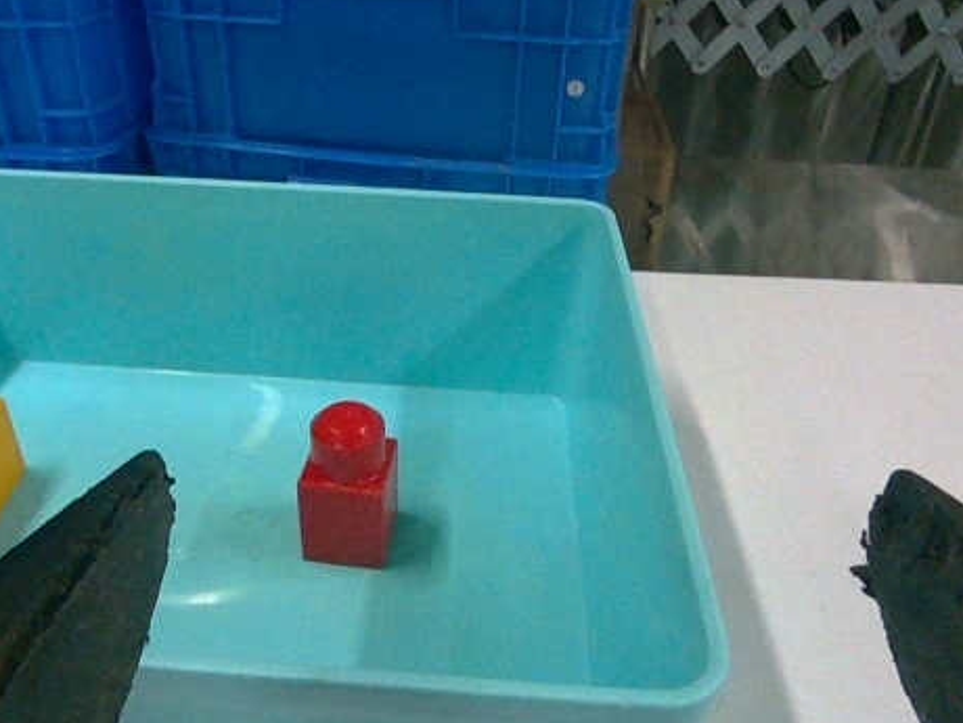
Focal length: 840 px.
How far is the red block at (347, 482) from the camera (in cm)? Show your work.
Actual span ~ 6.0 cm
Opposite edges: (347, 401), (347, 564)
Span in pixels = 564 - 401 = 163 px
Depth = focal length * actual span / span in pixels = 840 * 6.0 / 163 = 30.9 cm
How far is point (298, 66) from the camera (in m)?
0.53
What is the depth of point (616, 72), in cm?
52.5
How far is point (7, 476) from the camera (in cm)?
32.7
